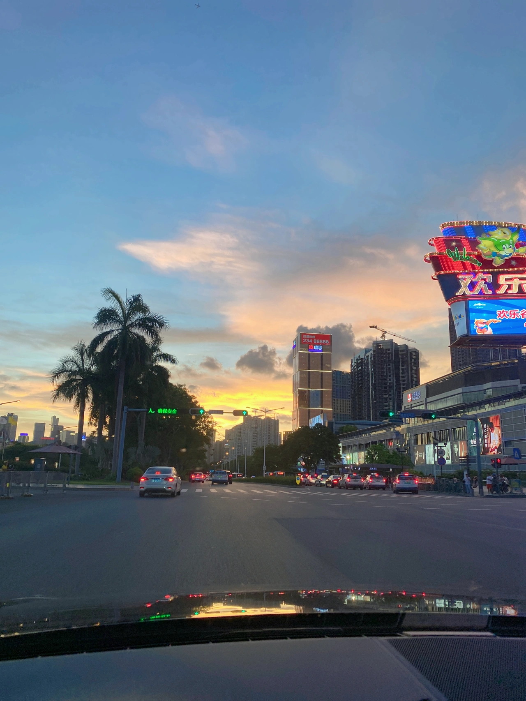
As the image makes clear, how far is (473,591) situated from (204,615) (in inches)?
163

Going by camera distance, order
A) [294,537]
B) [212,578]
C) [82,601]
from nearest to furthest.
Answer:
[82,601], [212,578], [294,537]

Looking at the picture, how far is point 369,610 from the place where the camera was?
158 inches

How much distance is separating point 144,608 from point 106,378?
46299 mm

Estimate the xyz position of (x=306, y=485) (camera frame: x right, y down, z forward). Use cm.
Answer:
(558, 1742, 6925)

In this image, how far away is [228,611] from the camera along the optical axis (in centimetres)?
386

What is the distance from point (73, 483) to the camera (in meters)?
35.5

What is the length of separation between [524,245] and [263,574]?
48712 mm

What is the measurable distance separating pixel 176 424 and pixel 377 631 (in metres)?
72.8

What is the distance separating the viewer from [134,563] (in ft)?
26.5

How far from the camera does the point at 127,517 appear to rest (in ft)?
49.1

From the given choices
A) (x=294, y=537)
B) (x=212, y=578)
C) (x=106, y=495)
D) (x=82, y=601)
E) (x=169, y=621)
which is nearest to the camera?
(x=169, y=621)

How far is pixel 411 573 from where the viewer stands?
25.3ft

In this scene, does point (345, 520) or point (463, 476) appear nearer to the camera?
point (345, 520)

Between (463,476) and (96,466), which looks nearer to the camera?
(96,466)

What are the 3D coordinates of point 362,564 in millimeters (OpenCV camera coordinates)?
(1533, 3310, 8312)

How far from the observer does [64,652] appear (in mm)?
3211

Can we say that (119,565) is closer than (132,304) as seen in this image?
Yes

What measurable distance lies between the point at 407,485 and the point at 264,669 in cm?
4038

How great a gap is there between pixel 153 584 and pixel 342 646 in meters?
3.91

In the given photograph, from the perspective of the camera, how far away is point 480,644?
11.3 ft

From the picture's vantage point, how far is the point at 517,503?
30328mm

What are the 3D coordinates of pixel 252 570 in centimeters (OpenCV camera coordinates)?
(-14, 316, 774)
